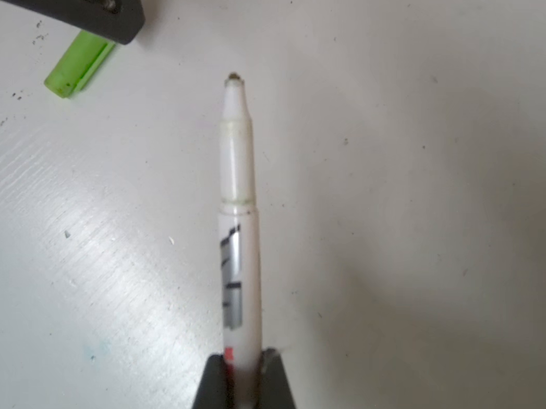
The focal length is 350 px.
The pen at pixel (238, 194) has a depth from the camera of 8.5 cm.
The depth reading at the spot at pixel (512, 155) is 16.4 cm.
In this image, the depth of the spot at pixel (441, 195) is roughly 16.3 cm.
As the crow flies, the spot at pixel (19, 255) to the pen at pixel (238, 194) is 13.4 cm.
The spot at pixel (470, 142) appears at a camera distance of 16.3 cm.
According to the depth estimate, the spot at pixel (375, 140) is 16.2 cm from the camera.
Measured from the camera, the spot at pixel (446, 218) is 16.2 cm away.
